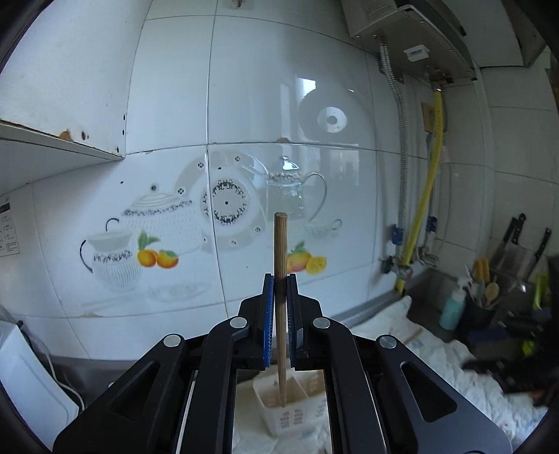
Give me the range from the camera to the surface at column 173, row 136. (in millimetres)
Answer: 254
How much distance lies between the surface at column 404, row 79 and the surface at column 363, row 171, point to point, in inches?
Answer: 12.8
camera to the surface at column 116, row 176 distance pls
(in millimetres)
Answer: 230
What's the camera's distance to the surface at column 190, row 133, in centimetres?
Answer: 26.4
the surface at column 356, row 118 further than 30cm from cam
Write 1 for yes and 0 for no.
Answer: 1
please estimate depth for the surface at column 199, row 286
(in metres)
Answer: 0.314
